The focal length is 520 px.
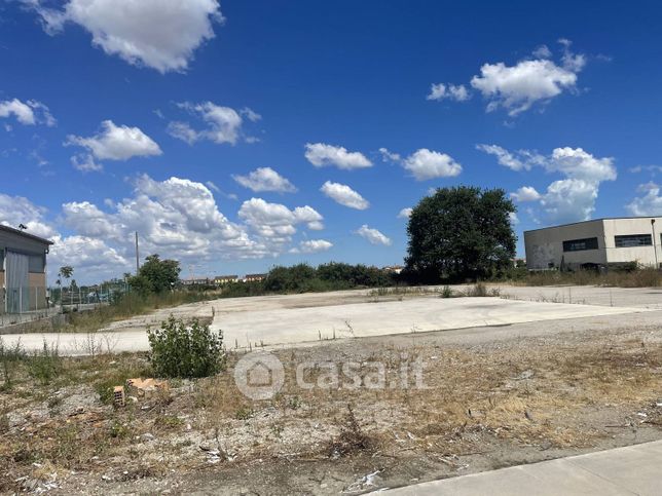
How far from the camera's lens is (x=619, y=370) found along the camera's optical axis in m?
8.55

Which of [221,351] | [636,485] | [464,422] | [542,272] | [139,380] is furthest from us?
[542,272]

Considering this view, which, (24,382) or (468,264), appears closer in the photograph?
(24,382)

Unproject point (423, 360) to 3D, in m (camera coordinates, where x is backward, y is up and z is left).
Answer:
(-10.23, -2.21, -1.80)

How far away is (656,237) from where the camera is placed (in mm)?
69625

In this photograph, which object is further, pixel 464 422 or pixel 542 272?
pixel 542 272

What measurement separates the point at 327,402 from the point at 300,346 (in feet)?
21.7

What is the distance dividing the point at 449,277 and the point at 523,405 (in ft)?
201

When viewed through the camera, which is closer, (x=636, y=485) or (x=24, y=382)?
(x=636, y=485)

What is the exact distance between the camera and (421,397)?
7.17 m

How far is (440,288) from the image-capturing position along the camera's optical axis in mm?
49812

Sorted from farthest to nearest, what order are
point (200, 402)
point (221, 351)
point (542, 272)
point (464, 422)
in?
point (542, 272)
point (221, 351)
point (200, 402)
point (464, 422)

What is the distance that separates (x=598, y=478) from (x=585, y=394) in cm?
308

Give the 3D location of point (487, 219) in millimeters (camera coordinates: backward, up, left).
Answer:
(-67750, 3733, -20333)

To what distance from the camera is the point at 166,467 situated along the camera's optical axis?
4887 mm

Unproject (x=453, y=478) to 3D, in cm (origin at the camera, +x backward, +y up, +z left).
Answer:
(-439, -194, -103)

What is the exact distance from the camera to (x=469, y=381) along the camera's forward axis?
8117 mm

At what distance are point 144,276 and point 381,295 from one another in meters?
29.0

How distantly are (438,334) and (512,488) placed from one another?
1138 cm

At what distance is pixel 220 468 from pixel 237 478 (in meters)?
0.31

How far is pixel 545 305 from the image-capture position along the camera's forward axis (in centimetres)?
2233

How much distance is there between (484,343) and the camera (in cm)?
1257

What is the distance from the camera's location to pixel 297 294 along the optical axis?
60.2 m
